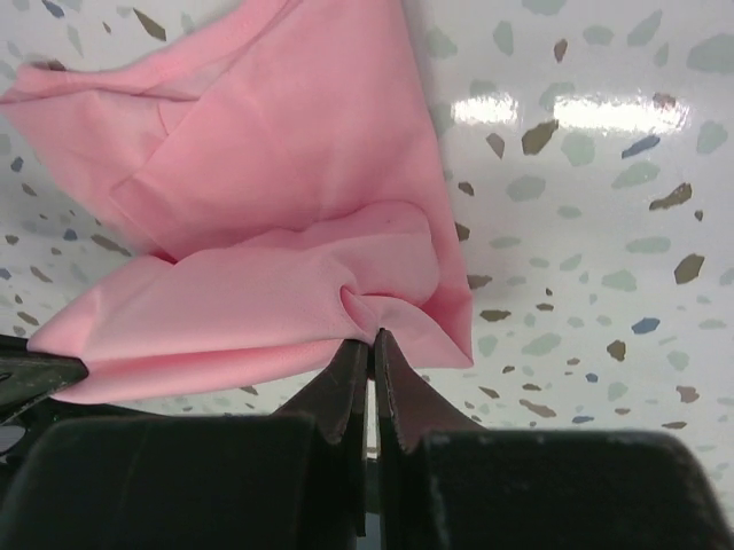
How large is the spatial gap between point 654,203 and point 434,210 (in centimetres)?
11.0

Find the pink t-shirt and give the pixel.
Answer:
(264, 252)

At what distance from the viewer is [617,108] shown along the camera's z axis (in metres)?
0.200

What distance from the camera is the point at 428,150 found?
229 mm

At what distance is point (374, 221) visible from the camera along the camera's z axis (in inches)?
9.54

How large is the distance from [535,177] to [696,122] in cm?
7.1

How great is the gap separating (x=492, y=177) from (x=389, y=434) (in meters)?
0.215

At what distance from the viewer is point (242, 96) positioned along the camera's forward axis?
232 mm

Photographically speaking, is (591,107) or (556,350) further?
(556,350)

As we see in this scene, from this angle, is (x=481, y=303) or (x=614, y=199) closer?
(x=614, y=199)

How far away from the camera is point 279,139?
0.245 meters

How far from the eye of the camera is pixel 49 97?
0.254m

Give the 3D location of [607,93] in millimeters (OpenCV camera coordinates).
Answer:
(102, -84, 197)

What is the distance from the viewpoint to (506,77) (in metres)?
0.202

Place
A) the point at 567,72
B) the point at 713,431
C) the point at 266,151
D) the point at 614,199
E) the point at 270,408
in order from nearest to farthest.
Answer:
the point at 567,72, the point at 614,199, the point at 266,151, the point at 713,431, the point at 270,408

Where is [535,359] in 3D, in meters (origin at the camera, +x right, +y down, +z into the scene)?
(0.110, 0.053, 0.312)

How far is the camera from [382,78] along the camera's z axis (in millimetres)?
210

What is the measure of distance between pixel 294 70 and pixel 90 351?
0.190m
